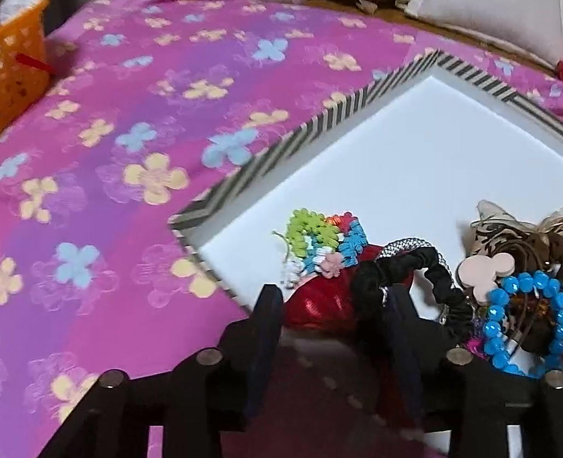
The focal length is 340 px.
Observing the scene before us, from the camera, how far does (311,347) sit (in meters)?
0.144

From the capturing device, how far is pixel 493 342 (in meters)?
0.140

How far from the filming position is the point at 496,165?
24.1cm

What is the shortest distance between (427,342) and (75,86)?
1.422ft

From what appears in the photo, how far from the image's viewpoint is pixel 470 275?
174 mm

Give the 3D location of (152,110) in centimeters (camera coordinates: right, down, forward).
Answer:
(-12.7, -11.0, 29.1)

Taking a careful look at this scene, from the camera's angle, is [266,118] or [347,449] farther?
[266,118]

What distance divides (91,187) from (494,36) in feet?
2.498

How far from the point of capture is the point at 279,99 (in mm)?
297

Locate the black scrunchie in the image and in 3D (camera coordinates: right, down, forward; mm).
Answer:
[439,284], at (80, 29, 157)

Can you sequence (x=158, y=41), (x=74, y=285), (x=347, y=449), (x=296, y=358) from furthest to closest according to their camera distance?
(x=158, y=41) → (x=74, y=285) → (x=296, y=358) → (x=347, y=449)

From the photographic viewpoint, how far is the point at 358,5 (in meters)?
0.584

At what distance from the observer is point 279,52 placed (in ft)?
1.146

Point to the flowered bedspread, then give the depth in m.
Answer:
[118,126], 0.279 m

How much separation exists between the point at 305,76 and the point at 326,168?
148 millimetres

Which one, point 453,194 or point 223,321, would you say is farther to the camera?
point 453,194

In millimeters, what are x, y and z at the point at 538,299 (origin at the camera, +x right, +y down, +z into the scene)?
(138, 42, 141)

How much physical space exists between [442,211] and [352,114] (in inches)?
3.99

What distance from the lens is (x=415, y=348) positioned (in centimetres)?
8.2
